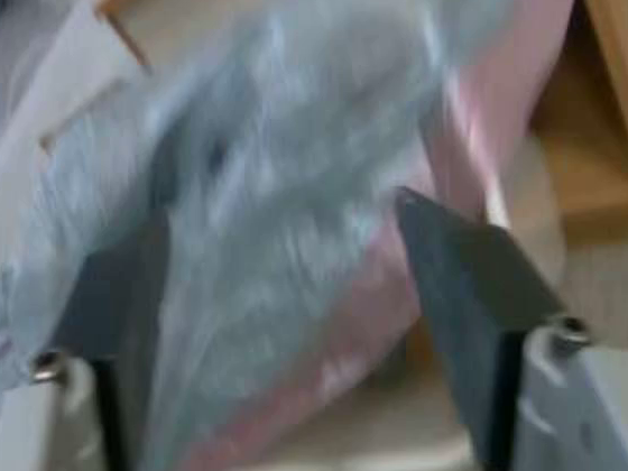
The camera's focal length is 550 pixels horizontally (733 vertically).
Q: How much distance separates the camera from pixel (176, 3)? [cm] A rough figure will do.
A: about 48 cm
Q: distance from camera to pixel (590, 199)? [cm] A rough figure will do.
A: about 55 cm
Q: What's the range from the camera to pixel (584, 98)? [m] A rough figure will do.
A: about 0.61 m
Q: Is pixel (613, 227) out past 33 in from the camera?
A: no
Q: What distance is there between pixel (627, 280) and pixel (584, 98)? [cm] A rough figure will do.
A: about 15 cm
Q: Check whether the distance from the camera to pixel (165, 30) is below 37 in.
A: yes
